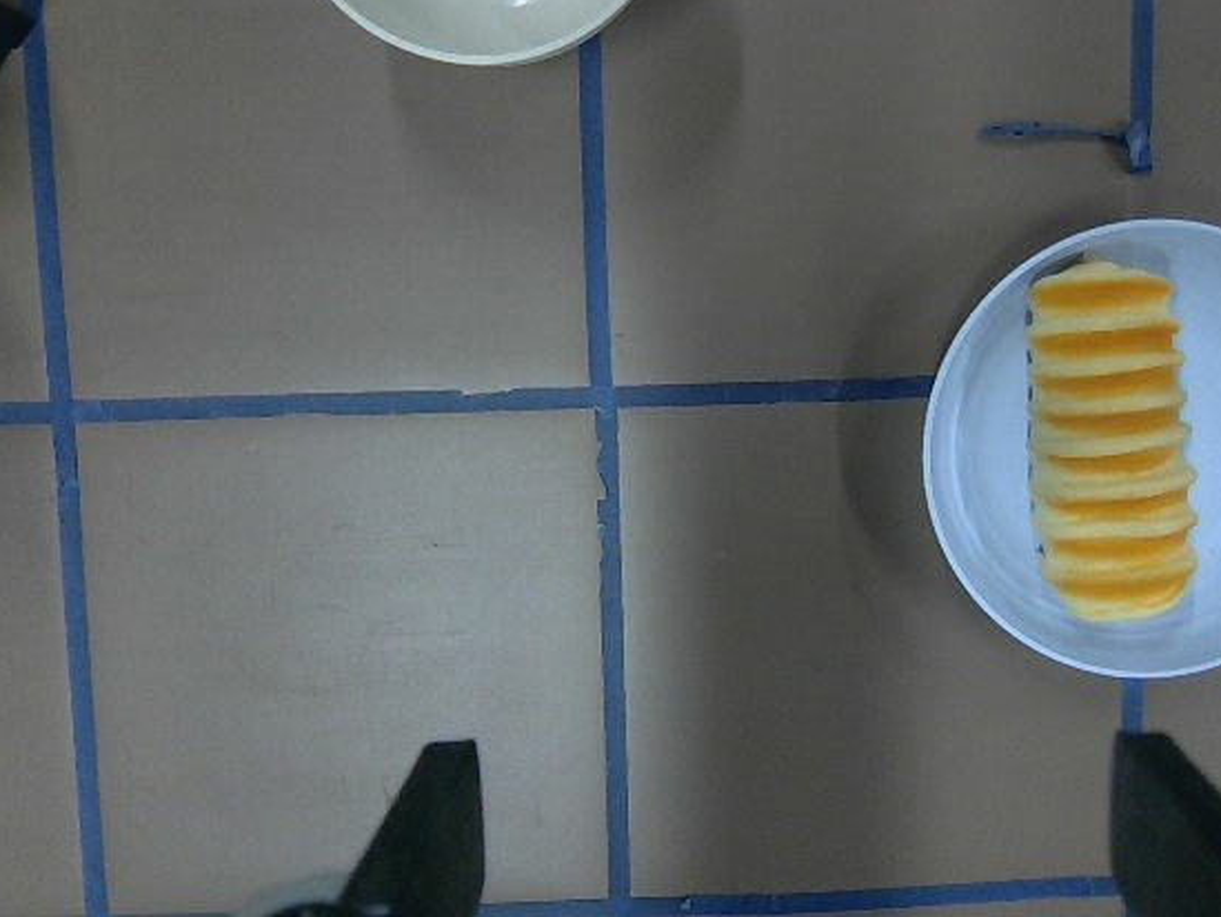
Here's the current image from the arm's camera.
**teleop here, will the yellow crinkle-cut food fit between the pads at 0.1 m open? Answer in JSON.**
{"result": true}

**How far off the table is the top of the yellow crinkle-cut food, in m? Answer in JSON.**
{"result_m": 0.040}

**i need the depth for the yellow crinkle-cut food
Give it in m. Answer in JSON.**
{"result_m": 0.435}

